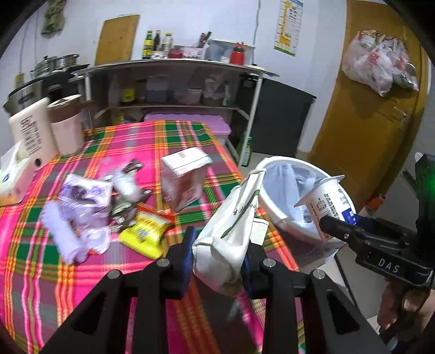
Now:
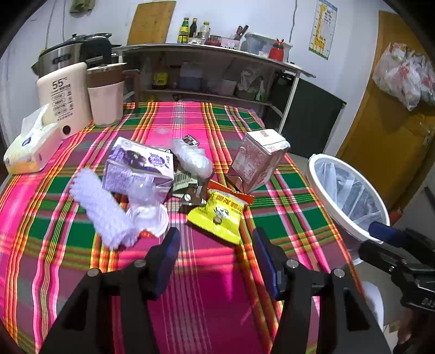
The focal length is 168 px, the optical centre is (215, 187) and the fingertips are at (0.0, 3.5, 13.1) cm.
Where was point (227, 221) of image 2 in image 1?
[148, 239]
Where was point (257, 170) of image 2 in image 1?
[177, 190]
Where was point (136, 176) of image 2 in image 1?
[80, 207]
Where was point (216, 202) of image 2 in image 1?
[139, 223]
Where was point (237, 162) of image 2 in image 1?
[162, 183]
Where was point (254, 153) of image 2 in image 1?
[170, 175]
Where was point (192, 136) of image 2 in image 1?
[138, 158]
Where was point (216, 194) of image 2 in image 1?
[139, 216]
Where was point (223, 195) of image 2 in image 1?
[147, 216]
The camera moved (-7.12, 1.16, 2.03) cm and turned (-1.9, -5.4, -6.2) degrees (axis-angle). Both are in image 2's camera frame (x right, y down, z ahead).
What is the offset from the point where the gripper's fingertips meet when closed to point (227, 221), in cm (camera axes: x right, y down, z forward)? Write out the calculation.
In image 1: (148, 239)
Lens distortion: too large to triangulate
Estimated depth: about 14.9 cm
Right of the camera: about 1.2 cm
Down from the camera: about 3.1 cm
Offset = (right, down, depth) - fingertips = (1.2, 3.1, 14.9) - (0.0, 3.5, 13.1) = (1.2, -0.4, 1.8) cm
Between the fingers? no
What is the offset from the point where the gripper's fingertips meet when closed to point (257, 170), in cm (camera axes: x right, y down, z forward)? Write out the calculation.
In image 1: (177, 190)
Lens distortion: small
Without the rotation = (177, 190) rotated by (1.9, 5.4, 6.2) degrees = (194, 181)
Shift in x = 194 - 257 = -63 px
Pixels from centre = 194 - 215 = -21 px
Depth = (focal length * move right - pixels from centre * move ahead) / shift = (168 * (-7.12) - (-21) * 2.03) / (-63) = (-1196.16 - (-42.63)) / (-63) = -1153.53 / (-63) = 18.3 cm
Right of the camera: about 4.8 cm
Down from the camera: about -1.9 cm
Offset = (right, down, depth) - fingertips = (4.8, -1.9, 18.3) - (0.0, 3.5, 13.1) = (4.8, -5.4, 5.2) cm
Between the fingers? no
